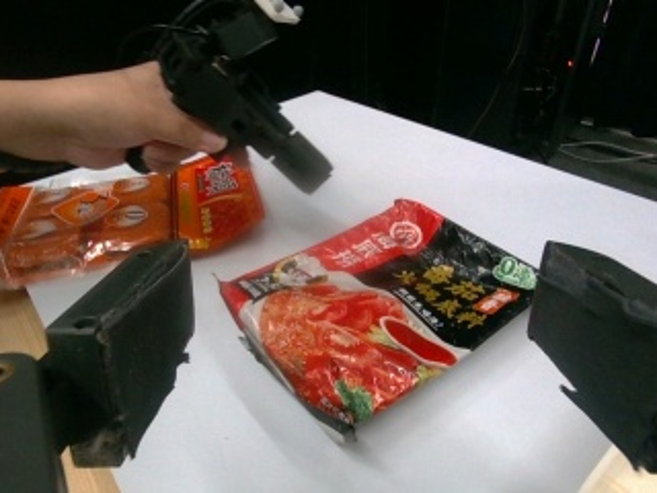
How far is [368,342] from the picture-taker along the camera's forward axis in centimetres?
26.8

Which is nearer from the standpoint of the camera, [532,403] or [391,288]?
[532,403]

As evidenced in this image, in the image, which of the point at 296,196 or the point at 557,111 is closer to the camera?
the point at 296,196

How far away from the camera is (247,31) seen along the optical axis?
11.01 inches

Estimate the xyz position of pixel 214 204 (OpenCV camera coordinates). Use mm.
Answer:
(-114, -42, 444)

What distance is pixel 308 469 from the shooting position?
9.41 inches

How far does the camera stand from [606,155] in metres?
1.898

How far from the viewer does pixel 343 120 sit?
64.1 centimetres

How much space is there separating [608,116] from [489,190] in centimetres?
198.7

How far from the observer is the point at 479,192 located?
1.530ft

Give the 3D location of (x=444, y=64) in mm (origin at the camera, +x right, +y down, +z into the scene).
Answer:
(403, -633, 1559)

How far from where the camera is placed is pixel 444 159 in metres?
0.530

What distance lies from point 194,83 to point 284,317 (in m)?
0.159

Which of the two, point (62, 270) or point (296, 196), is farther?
point (296, 196)

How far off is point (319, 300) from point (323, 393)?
0.232 ft

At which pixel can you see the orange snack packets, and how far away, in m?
[103,216], 0.413 m

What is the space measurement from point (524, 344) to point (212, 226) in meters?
0.275

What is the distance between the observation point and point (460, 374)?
0.285 m

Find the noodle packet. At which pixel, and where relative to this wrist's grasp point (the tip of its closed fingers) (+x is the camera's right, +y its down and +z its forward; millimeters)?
(376,309), offset (26, 35, 183)
